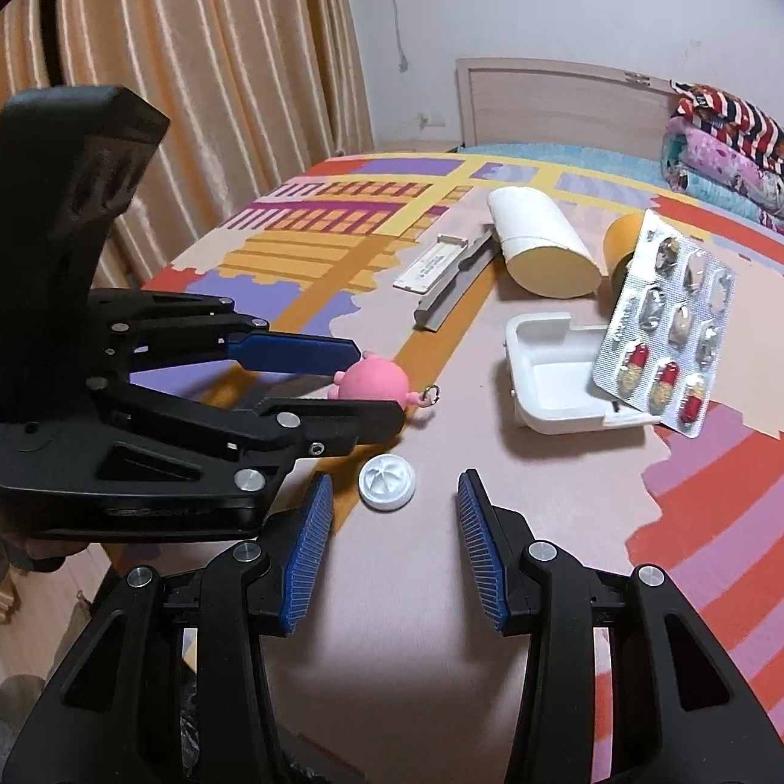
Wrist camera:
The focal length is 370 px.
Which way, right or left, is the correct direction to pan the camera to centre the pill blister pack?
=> right
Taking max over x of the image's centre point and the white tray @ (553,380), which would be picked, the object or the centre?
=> the object
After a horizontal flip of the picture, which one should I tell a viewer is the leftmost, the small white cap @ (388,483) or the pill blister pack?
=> the pill blister pack
